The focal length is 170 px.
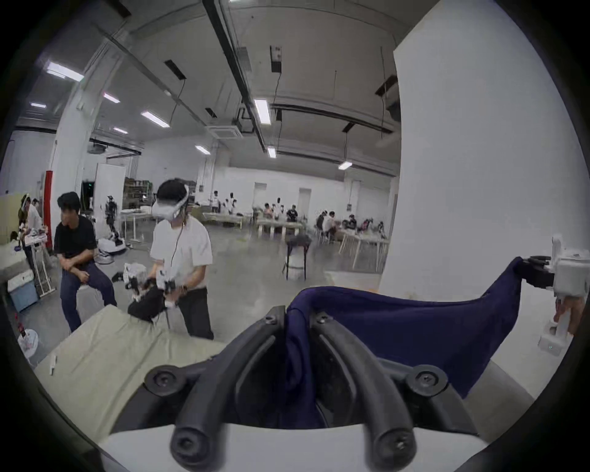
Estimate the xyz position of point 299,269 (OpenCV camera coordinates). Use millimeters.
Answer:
(67, 571, 2967)

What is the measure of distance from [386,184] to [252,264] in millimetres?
7571

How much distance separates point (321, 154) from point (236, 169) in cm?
425.9

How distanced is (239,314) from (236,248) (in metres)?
2.890

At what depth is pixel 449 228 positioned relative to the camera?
2.304 feet

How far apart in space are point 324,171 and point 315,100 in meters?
3.478

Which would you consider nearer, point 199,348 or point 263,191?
point 199,348

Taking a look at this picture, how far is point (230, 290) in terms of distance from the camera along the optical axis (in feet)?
7.701

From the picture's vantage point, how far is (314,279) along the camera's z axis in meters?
3.224

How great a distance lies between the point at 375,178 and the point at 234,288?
802.5 centimetres

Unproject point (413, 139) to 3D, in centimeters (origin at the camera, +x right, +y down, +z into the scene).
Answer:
(87.9, -72.3, 97.1)

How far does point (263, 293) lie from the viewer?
244.2 cm

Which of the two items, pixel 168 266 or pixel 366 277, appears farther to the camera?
pixel 366 277

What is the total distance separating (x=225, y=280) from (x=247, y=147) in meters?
6.637

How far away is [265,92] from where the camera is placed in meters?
4.353

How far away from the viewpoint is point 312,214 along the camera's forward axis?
25.486 feet

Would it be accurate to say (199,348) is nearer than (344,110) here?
Yes

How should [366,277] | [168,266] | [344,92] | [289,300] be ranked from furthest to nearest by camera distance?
[344,92] > [366,277] > [289,300] > [168,266]

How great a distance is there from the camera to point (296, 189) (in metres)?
7.603

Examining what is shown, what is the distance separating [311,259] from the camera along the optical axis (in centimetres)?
456.6

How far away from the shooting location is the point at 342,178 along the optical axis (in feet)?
25.428

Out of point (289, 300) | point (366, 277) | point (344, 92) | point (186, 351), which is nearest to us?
point (186, 351)

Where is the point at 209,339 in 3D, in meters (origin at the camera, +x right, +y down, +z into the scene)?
(-0.528, 0.630, 0.874)
